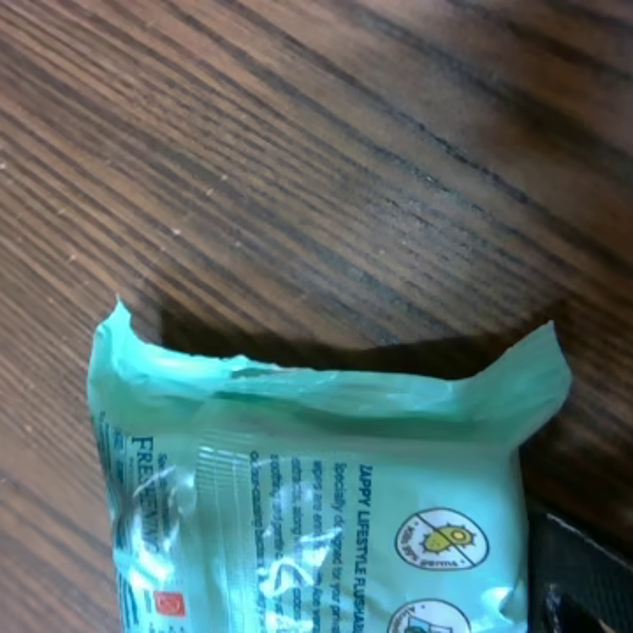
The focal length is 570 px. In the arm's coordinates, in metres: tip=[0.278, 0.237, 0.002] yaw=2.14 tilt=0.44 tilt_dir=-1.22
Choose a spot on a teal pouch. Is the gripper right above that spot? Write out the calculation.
Teal pouch: pixel (319, 512)
Where the gripper would land: (239, 523)
Error right in the picture ≈ 0.014 m
Error up in the picture ≈ 0.007 m
Picture right, in the arm's axes = (cos(yaw), sin(yaw)) = (cos(2.14), sin(2.14)) = (-0.539, 0.842)
Picture up, in the arm's axes = (-sin(yaw), cos(yaw)) = (-0.842, -0.539)
Move = error right × picture right + error up × picture up = 0.014 × (-0.539, 0.842) + 0.007 × (-0.842, -0.539) = (-0.013, 0.008) m
New position = tip + move = (0.278, 0.237) + (-0.013, 0.008) = (0.265, 0.245) m
Distance to move = √((-0.013)² + 0.008²) = 0.015 m
Lined up (within 0.02 m)? 0.015 < 0.02, so yes
